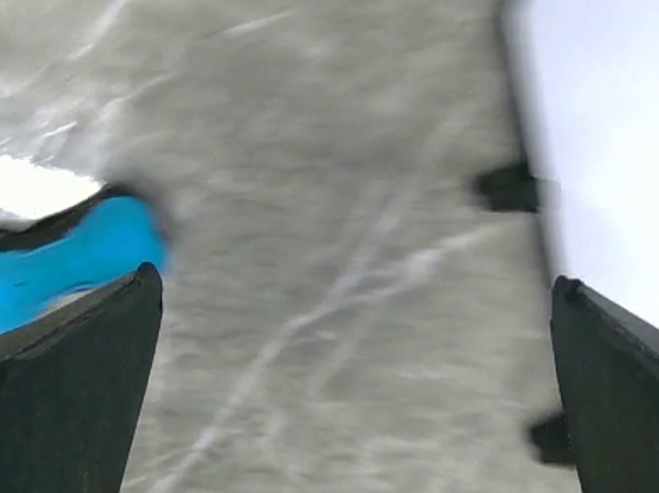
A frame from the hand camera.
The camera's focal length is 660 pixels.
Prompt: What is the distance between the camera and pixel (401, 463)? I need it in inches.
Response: 13.8

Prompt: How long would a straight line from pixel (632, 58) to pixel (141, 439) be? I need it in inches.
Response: 10.5

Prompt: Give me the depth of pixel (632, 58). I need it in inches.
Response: 9.6

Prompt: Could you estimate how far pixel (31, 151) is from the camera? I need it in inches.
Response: 10.3

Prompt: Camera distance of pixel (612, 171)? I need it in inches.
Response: 10.6

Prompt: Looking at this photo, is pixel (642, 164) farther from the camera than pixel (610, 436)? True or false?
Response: True.

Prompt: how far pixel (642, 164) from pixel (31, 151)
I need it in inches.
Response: 9.6

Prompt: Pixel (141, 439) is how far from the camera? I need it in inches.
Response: 12.3

